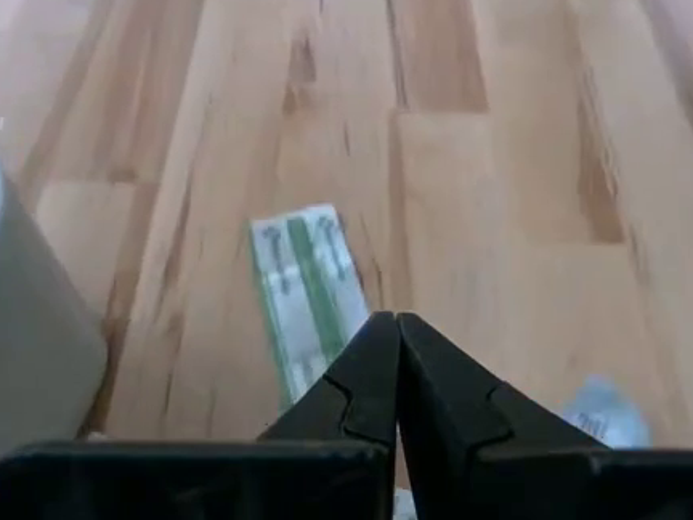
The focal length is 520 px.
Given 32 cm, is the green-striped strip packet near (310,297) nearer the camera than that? Yes
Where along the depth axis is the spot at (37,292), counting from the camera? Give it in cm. About 11 cm
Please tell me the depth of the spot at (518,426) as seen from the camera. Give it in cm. About 6 cm
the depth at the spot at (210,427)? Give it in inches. About 6 in
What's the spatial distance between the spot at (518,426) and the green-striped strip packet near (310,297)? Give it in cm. About 12 cm
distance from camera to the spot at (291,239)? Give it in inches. About 7 in
